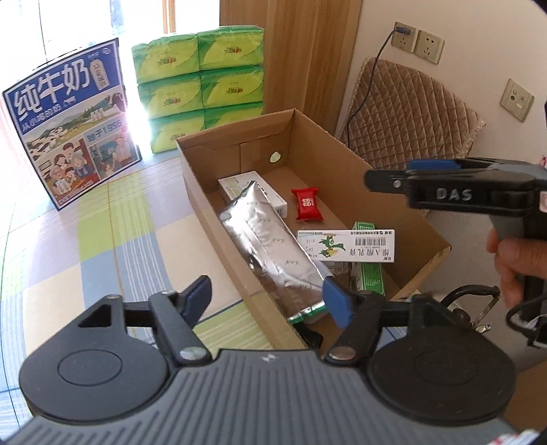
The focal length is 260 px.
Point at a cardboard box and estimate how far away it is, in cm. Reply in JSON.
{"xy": [312, 160], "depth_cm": 43.1}
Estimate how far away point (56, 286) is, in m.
0.30
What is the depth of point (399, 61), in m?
0.60
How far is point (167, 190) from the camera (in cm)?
45.1
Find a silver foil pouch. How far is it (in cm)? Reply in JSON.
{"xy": [285, 271], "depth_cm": 27.7}
